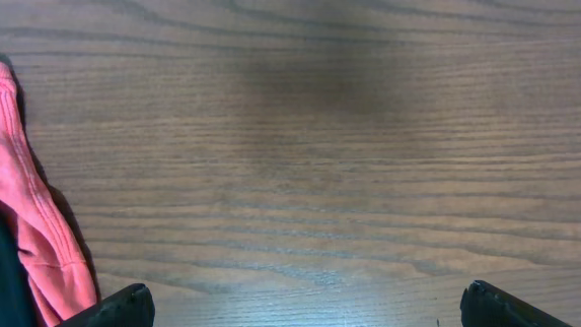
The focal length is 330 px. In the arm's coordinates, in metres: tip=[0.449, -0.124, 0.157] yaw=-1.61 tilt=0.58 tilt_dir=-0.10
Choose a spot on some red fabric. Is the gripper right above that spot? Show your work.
Red fabric: at (50, 255)
Where the gripper would land: (299, 251)
Gap right in the picture ~ -0.186 m
Gap up in the picture ~ -0.004 m
Picture right, in the arm's axes = (cos(yaw), sin(yaw)) = (cos(-1.61), sin(-1.61)) = (-0.039, -0.999)
Picture up, in the arm's axes = (-sin(yaw), cos(yaw)) = (0.999, -0.039)
Move = gap right * picture right + gap up * picture up = -0.186 * (-0.039, -0.999) + (-0.004) * (0.999, -0.039) = (0.003, 0.186) m
Target = tip + move = (0.449, -0.124) + (0.003, 0.186) = (0.452, 0.062) m
Length of the move = sqrt(0.003**2 + 0.186**2) = 0.186 m
Lined up (within 0.02 m)? 0.186 >= 0.02, so no
